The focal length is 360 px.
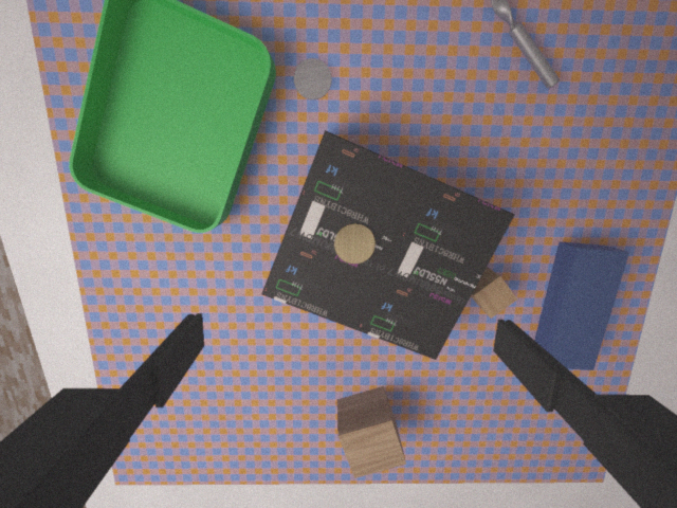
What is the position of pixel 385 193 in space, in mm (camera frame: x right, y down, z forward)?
(28, -36, 212)

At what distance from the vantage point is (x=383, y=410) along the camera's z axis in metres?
0.270

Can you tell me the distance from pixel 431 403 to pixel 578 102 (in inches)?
9.90

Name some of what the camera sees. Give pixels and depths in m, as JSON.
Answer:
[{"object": "cube", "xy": [492, 293], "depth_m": 0.253}, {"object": "coin", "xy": [354, 243], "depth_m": 0.217}, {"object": "block", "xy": [580, 302], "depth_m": 0.259}, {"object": "tray", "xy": [170, 111], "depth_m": 0.237}, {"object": "box", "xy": [406, 257], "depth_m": 0.222}]

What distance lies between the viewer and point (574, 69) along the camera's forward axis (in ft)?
0.780

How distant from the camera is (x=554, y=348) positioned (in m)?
0.268

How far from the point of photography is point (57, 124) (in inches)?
9.46

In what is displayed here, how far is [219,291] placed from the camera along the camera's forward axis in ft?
0.896

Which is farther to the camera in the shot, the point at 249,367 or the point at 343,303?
the point at 249,367

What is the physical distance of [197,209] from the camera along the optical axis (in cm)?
25.4

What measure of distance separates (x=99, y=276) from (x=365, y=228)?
0.671 ft

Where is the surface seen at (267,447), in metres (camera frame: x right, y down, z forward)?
(-0.062, 0.167, 0.311)

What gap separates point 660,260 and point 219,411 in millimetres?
369

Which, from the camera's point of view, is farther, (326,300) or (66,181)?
(66,181)

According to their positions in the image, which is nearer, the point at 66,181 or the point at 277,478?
the point at 66,181

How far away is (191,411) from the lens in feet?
0.984

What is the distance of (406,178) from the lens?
0.688 feet

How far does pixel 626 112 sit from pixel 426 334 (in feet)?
0.672
